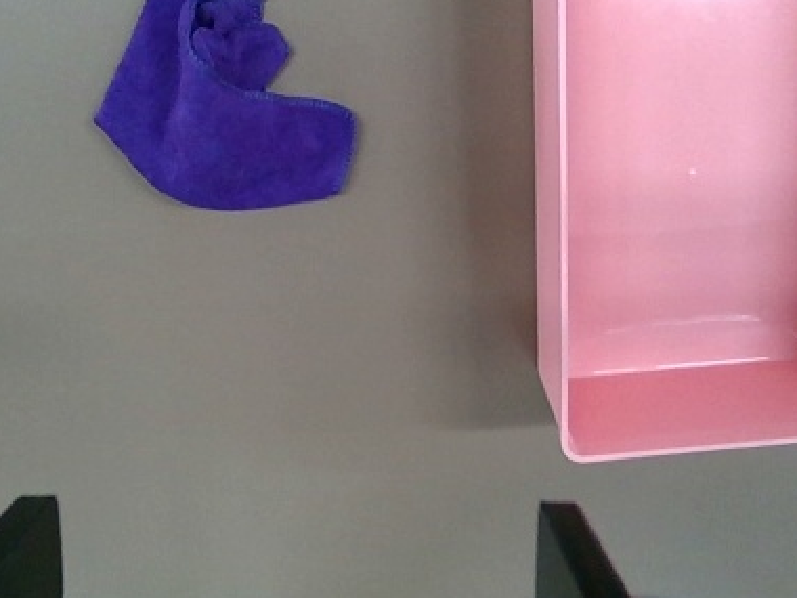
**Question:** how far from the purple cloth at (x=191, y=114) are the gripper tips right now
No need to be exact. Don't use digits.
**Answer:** three hundred ninety-seven millimetres

